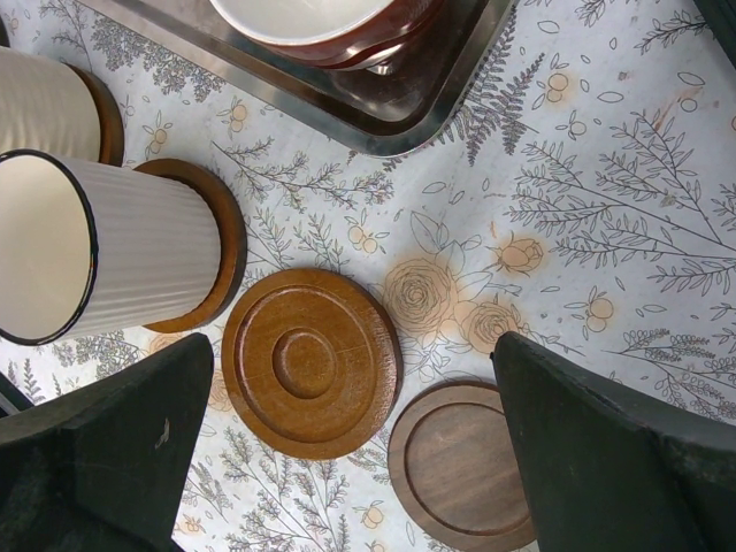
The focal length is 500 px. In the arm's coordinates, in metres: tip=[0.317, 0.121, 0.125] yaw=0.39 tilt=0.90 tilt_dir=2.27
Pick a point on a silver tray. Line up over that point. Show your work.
Silver tray: at (382, 114)
Going straight down, the gripper lands at: (438, 309)
Gap right in the picture ≈ -0.029 m
Gap up in the picture ≈ 0.104 m
Picture right, in the arm's axes = (cos(yaw), sin(yaw)) = (cos(0.39), sin(0.39)) = (0.925, 0.380)
Picture up, in the arm's axes = (-sin(yaw), cos(yaw)) = (-0.380, 0.925)
Move = gap right × picture right + gap up × picture up = -0.029 × (0.925, 0.380) + 0.104 × (-0.380, 0.925) = (-0.066, 0.085) m
Goal = tip + move = (0.317, 0.121) + (-0.066, 0.085) = (0.251, 0.206) m
Length of the move = √((-0.066)² + 0.085²) = 0.108 m
Lined up already (within 0.02 m)? 0.108 ≥ 0.02, so no
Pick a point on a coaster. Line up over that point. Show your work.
Coaster: at (312, 355)
Going straight down, the gripper lands at: (438, 309)
Gap right in the picture ≈ -0.072 m
Gap up in the picture ≈ -0.027 m
Picture right, in the arm's axes = (cos(yaw), sin(yaw)) = (cos(0.39), sin(0.39)) = (0.925, 0.380)
Picture up, in the arm's axes = (-sin(yaw), cos(yaw)) = (-0.380, 0.925)
Move = gap right × picture right + gap up × picture up = -0.072 × (0.925, 0.380) + (-0.027) × (-0.380, 0.925) = (-0.056, -0.052) m
Goal = tip + move = (0.317, 0.121) + (-0.056, -0.052) = (0.261, 0.069) m
Length of the move = √((-0.056)² + (-0.052)²) = 0.076 m
Lined up already (within 0.02 m)? 0.076 ≥ 0.02, so no
